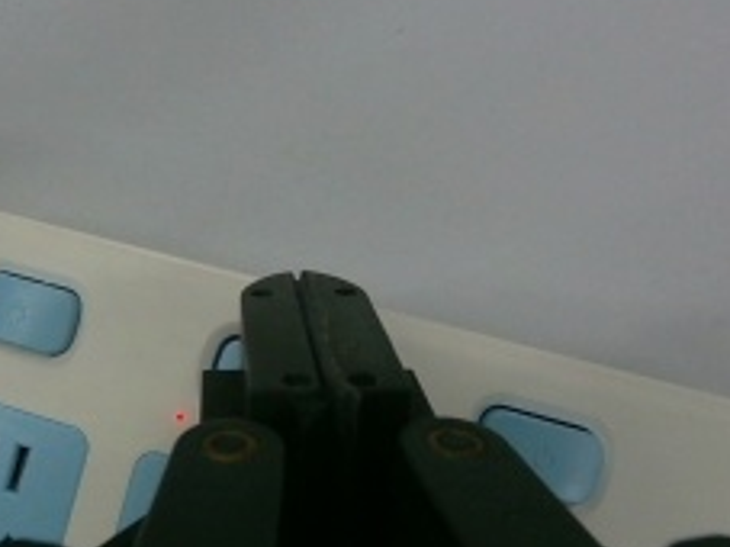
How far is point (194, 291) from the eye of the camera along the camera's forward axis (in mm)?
111

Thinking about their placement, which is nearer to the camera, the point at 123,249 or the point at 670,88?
the point at 123,249

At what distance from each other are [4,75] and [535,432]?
0.425 feet

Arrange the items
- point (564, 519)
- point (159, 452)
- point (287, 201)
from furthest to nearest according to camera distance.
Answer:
point (287, 201) → point (159, 452) → point (564, 519)

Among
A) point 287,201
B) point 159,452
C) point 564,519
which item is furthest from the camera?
point 287,201

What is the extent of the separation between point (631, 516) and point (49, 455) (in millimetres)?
90

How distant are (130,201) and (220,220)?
20 mm

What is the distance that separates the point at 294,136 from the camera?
0.15m

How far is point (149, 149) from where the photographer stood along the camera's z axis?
144 millimetres

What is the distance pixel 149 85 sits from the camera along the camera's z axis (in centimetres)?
14.6

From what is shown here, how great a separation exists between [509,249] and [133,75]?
3.43 inches

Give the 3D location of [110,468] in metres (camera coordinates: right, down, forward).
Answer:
(-0.041, 0.031, 0.107)

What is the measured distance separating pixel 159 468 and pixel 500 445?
5.8cm

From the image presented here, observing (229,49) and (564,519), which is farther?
(229,49)

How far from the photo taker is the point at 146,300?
0.11m

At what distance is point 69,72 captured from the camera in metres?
0.14

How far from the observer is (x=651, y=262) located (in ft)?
0.48

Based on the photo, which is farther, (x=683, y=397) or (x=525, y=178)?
(x=525, y=178)

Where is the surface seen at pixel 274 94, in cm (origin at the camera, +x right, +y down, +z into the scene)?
(-1.9, -3.8, 14.7)

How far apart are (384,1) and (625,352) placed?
0.283ft

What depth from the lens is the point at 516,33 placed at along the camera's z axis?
15.2cm

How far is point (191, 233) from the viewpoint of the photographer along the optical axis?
0.14 metres

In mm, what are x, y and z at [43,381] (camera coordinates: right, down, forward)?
(-53, 18, 108)
